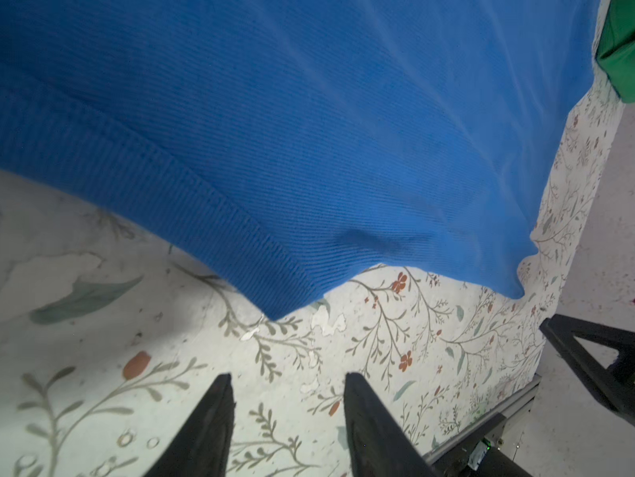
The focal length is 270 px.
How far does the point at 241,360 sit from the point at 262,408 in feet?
0.11

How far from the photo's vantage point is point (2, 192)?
65 mm

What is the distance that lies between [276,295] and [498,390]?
0.43 m

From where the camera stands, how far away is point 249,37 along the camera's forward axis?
92mm

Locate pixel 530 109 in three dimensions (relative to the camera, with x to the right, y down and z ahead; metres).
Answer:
(0.186, -0.106, 0.251)

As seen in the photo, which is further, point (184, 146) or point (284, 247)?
point (284, 247)

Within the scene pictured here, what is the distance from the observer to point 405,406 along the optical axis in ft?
0.79

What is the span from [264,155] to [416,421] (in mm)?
273

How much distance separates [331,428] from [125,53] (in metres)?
0.21

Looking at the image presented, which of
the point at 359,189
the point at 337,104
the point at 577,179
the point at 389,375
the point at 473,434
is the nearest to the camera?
the point at 337,104

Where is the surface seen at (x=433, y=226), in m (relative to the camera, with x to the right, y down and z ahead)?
(0.080, -0.008, 0.196)

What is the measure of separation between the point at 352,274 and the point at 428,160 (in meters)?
0.09

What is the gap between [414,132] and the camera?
15.7 cm

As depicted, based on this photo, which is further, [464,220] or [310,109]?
[464,220]

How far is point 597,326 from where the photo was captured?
271mm

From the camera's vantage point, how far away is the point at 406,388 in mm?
235

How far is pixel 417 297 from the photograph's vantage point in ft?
0.69

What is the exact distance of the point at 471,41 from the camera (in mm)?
174

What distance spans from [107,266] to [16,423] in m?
0.05

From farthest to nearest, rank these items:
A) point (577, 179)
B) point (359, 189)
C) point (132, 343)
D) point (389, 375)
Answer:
point (577, 179), point (389, 375), point (359, 189), point (132, 343)

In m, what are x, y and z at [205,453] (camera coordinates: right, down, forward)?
(-0.029, 0.051, 0.066)

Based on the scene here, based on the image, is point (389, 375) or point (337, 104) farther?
point (389, 375)

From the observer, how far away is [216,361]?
0.12m
